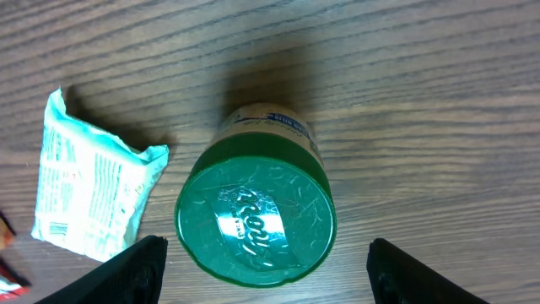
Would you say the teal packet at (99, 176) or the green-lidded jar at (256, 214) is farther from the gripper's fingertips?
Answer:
the teal packet
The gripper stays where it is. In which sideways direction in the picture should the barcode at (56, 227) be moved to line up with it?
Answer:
right
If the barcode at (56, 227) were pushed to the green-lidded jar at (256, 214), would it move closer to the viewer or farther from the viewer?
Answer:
closer
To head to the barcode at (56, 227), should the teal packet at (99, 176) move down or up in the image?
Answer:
down
